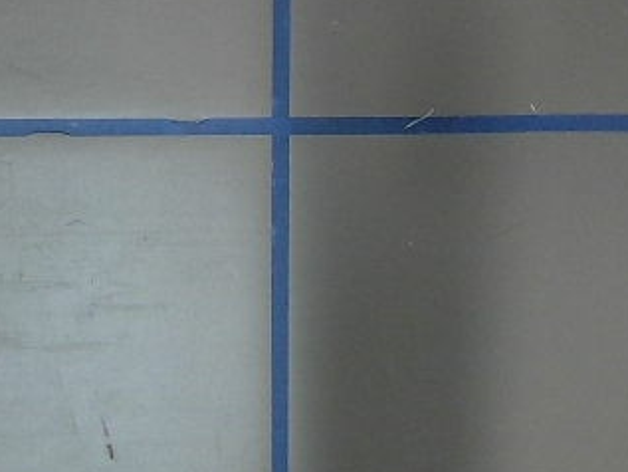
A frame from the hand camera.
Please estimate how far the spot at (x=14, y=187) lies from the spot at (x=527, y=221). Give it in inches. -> 11.8 in
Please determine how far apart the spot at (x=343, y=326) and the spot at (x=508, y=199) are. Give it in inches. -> 4.8 in
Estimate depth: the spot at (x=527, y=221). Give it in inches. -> 21.4 in
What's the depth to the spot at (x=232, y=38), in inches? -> 20.4 in
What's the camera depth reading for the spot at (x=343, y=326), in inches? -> 21.5 in
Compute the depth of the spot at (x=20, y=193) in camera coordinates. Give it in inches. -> 20.5 in
